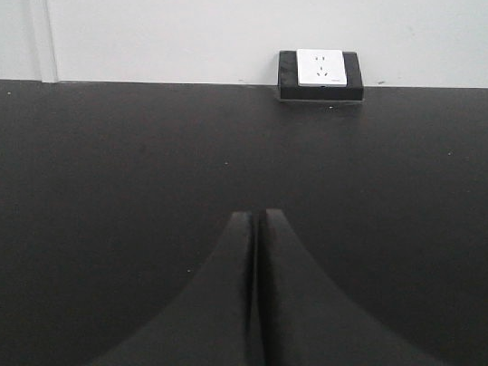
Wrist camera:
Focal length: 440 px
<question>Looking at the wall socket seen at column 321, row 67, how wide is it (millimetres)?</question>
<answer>Approx. 86 mm.</answer>
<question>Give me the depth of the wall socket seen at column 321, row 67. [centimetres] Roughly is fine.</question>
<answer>Approx. 81 cm.</answer>
